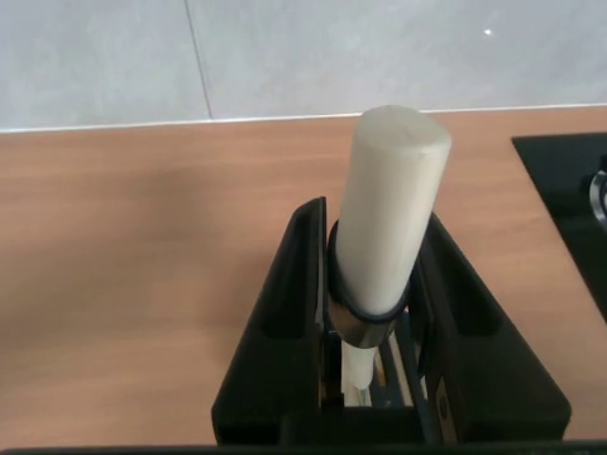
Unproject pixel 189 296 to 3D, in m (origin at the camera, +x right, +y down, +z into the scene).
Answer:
(-0.142, 0.087, 0.527)

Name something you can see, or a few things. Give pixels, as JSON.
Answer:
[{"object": "white-bladed knife", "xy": [391, 177]}]

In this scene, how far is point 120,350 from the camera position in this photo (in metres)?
0.485

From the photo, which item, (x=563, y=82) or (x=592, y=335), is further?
(x=563, y=82)

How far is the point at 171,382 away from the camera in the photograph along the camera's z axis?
46.8 centimetres

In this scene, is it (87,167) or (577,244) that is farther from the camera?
(87,167)

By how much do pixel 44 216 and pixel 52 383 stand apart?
23.3 centimetres

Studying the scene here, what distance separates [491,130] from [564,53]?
0.152 metres

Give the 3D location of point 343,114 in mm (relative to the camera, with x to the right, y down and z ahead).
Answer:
(71, -194, 700)

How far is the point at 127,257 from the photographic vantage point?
55.3 centimetres

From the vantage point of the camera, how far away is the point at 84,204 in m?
0.594

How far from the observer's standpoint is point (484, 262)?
1.715ft

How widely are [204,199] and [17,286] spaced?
253 millimetres

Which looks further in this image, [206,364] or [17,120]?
[17,120]

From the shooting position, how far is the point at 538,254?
0.506 metres

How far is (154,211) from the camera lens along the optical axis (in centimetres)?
59.4

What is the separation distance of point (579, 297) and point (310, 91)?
477 mm

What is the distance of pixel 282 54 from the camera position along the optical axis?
58.2 cm
